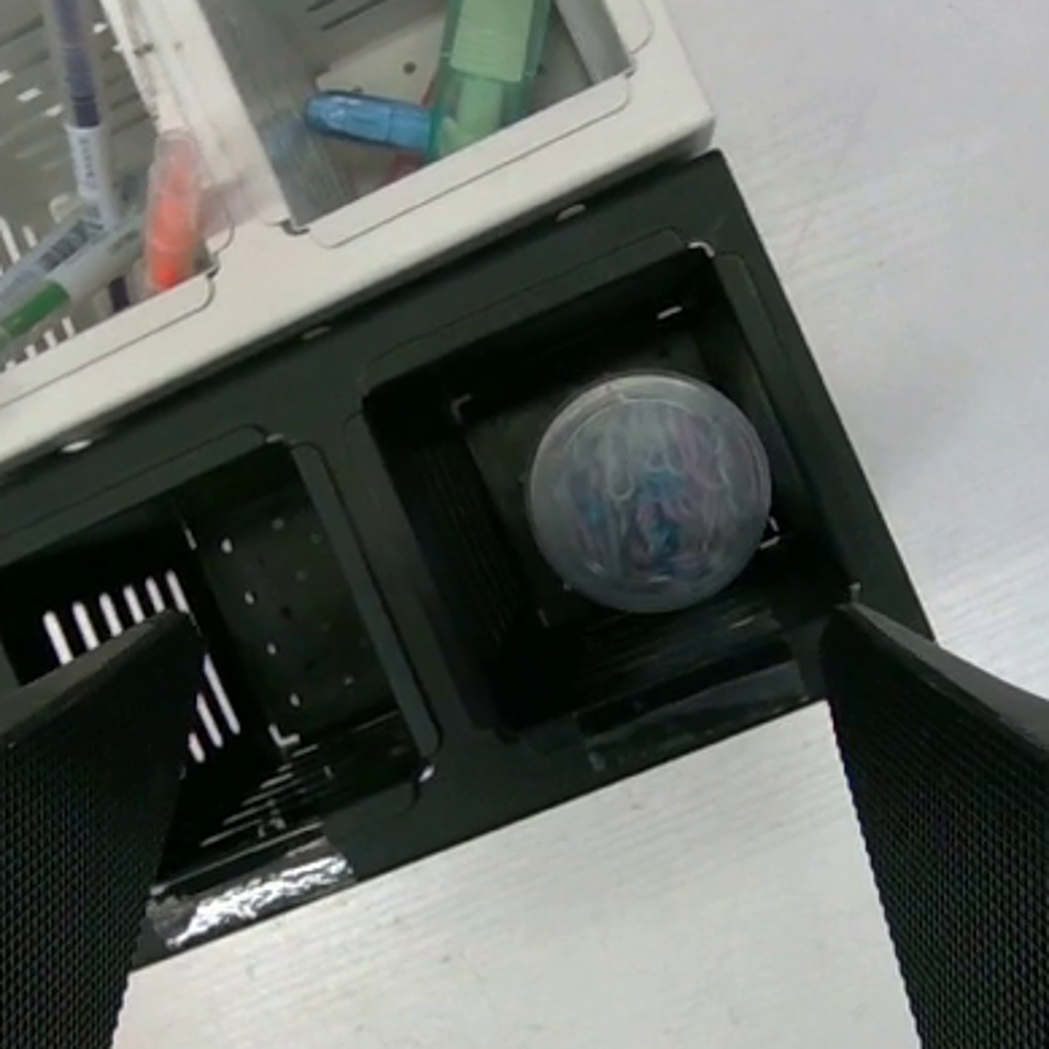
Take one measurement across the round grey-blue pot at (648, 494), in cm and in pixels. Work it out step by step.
True size ≈ 5.8 cm
Edge pixels: (647, 373), (647, 613)
Size in the image = 613 − 373 = 240 px
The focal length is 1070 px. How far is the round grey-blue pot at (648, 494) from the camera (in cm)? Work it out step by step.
Depth = focal length × true size ÷ size in the image = 1070 × 5.8 ÷ 240 = 25.9 cm
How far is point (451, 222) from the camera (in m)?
0.210
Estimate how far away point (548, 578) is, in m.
0.316
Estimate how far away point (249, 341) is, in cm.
21.7
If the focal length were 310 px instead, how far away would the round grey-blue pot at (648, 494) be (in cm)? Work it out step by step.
Depth = focal length × true size ÷ size in the image = 310 × 5.8 ÷ 240 = 7.5 cm
